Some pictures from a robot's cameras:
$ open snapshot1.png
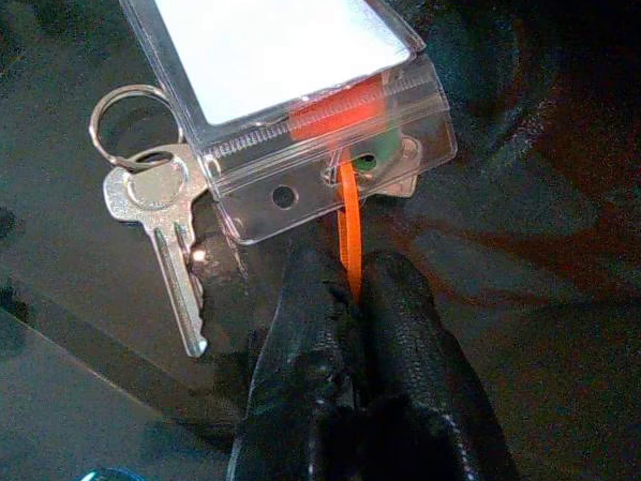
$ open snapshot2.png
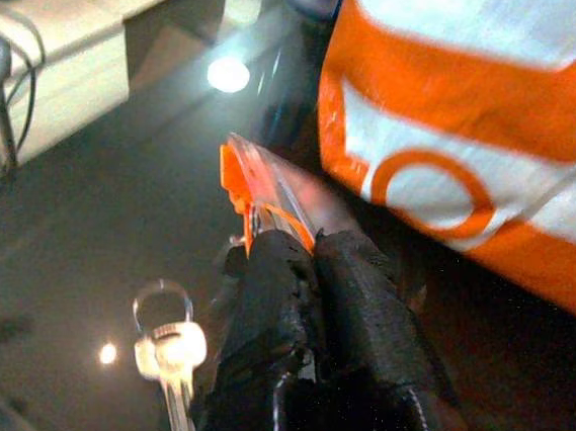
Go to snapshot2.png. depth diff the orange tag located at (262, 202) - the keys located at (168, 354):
-1.6 in.
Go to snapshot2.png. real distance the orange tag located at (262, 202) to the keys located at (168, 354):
3.2 in.
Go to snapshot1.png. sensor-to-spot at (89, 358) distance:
4.1 in.
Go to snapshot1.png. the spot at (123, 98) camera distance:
4.7 in.
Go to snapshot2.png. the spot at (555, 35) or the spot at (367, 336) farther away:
The spot at (555, 35).
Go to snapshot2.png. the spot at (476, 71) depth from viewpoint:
5.9 in.
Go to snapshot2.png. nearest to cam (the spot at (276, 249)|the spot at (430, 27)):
The spot at (276, 249).
